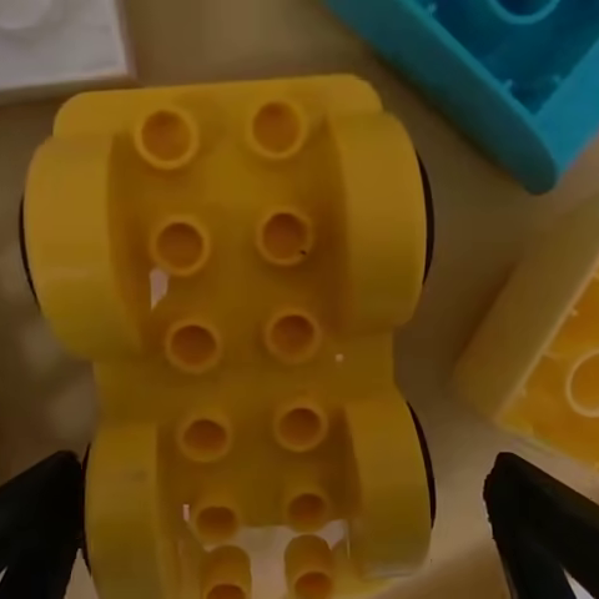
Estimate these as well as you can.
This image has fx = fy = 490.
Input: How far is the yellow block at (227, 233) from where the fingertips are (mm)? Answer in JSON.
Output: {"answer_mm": 51}
